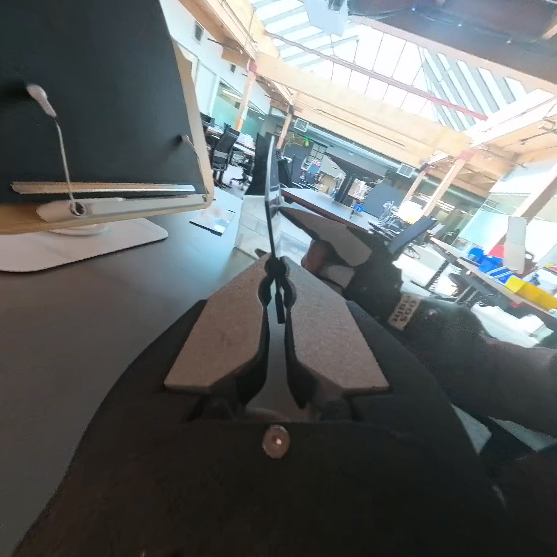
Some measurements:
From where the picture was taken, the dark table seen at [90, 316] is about 22.5 cm away.
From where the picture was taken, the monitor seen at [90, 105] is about 22.1 cm away.
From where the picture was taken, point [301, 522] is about 4.0 cm away.
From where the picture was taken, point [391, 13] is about 300.7 cm away.
